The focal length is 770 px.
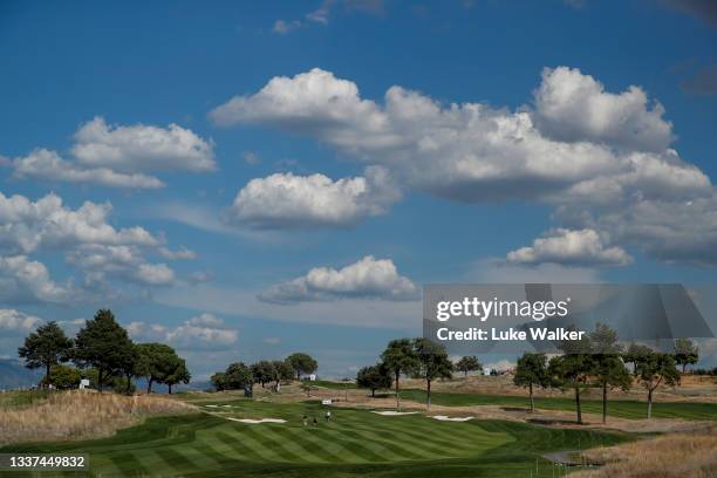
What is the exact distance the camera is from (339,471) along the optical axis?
1932 inches

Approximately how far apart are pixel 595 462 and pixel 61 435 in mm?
44769

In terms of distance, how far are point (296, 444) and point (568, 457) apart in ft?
72.4

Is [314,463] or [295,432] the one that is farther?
[295,432]

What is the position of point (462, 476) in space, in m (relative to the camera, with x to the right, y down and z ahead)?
(6.31, 14.44, 46.69)

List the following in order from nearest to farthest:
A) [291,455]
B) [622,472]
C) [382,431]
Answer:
[622,472], [291,455], [382,431]

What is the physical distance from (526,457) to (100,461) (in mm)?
31677

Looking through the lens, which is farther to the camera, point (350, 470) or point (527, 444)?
point (527, 444)

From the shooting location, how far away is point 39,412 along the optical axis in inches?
2958

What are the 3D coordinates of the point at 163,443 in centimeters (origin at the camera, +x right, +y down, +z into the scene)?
(-1601, 1678, 6294)

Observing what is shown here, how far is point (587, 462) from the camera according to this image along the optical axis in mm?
53656

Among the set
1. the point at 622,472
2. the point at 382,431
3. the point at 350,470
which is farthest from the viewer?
the point at 382,431

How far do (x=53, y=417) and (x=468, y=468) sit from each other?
4255cm

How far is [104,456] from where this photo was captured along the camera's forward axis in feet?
181

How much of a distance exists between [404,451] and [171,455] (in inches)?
773

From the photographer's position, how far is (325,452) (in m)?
61.5

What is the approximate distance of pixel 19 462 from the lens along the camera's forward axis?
171 feet

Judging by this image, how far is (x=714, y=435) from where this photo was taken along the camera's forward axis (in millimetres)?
53875

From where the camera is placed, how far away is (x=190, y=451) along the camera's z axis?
58406 mm

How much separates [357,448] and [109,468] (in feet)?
68.8

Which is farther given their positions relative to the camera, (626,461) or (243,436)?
(243,436)

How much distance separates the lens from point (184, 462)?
54312 millimetres

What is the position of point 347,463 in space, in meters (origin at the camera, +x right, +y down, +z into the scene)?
(-0.82, 16.56, 56.62)
